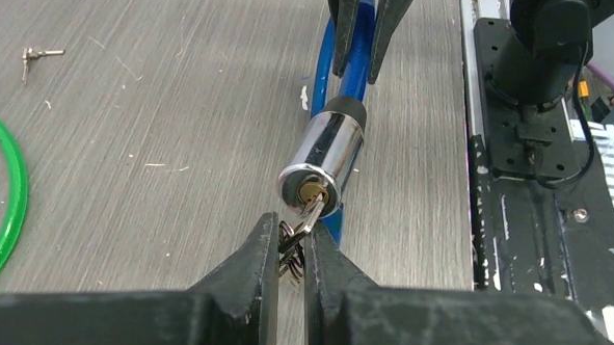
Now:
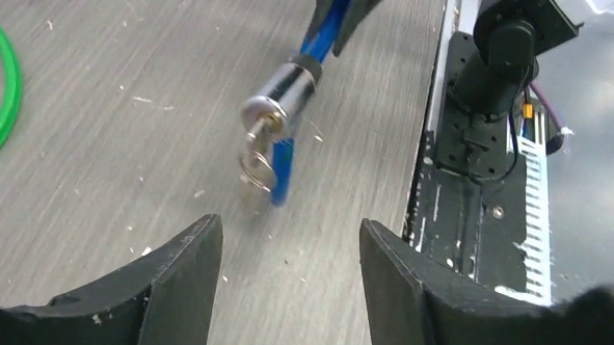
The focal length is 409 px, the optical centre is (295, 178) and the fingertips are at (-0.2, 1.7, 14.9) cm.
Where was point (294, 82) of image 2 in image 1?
[336, 134]
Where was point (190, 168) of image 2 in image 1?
[219, 232]
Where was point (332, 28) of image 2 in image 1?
[362, 54]
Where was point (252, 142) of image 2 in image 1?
[298, 216]
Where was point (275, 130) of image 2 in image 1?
[323, 199]
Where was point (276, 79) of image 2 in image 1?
[314, 136]
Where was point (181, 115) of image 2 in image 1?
[198, 174]
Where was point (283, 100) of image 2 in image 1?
[325, 160]
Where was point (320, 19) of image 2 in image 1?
[346, 46]
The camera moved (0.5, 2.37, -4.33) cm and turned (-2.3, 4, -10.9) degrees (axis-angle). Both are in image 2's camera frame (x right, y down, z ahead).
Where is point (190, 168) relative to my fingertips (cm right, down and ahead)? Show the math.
Match in image 1: (219, 232)
Lens distortion: small
Without the rotation = (219, 232) rotated by (2.3, -4, 10.9) degrees = (182, 198)
Disparity in y = 198 − 168 = 30 px
Pixels from centre = 198 − 178 = 20 px
Depth = (focal length × move down − pixels from centre × move ahead) ÷ disparity = (409 × 2.37 − 20 × (-4.33)) ÷ 30 = (969.33 − (-86.6)) ÷ 30 = 1055.93 ÷ 30 = 35.2 cm
Right of the camera = (x − centre x) × depth ÷ focal length = (190 − 295) × 35.2 ÷ 409 = -9.0 cm
Down from the camera = (y − centre y) × depth ÷ focal length = (168 − 178) × 35.2 ÷ 409 = -0.9 cm
Offset = (right, down, depth) − fingertips = (-9.0, -0.9, 35.2) − (-0.2, 1.7, 14.9) = (-8.8, -2.6, 20.3) cm
Between the fingers? no
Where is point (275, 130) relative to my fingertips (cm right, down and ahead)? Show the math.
Match in image 1: (323, 199)
Lens distortion: small
Without the rotation = (323, 199) rotated by (2.3, -4, 10.9) degrees = (292, 185)
Disparity in y = 185 − 130 = 55 px
Pixels from centre = 185 − 178 = 7 px
Depth = (focal length × move down − pixels from centre × move ahead) ÷ disparity = (409 × 2.37 − 7 × (-4.33)) ÷ 55 = (969.33 − (-30.31)) ÷ 55 = 999.64 ÷ 55 = 18.2 cm
Right of the camera = (x − centre x) × depth ÷ focal length = (275 − 295) × 18.2 ÷ 409 = -0.9 cm
Down from the camera = (y − centre y) × depth ÷ focal length = (130 − 178) × 18.2 ÷ 409 = -2.1 cm
Offset = (right, down, depth) − fingertips = (-0.9, -2.1, 18.2) − (-0.2, 1.7, 14.9) = (-0.7, -3.8, 3.3) cm
Between the fingers? no
